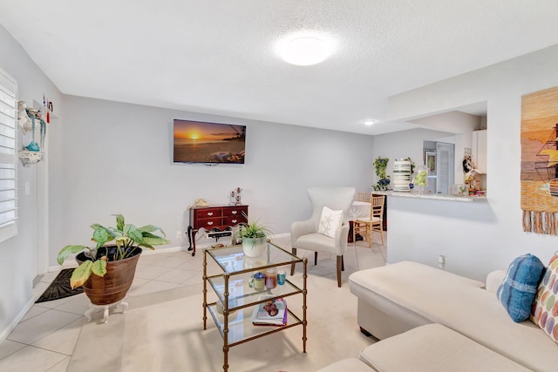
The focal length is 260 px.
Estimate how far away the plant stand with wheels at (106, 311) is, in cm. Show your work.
Opposite edges: (84, 313), (125, 310)
True size ~ 35.6 cm
Apparent size = sqrt((125 - 84)**2 + (313 - 310)**2) = 41 px
Distance = focal length * true size / apparent size = 260 * 35.6 / 41 = 225.8 cm
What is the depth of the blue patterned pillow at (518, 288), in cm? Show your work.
Opposite edges: (534, 255), (513, 321)
True size ~ 38.8 cm
Apparent size = sqrt((534 - 513)**2 + (321 - 255)**2) = 69 px
Distance = focal length * true size / apparent size = 260 * 38.8 / 69 = 146.2 cm
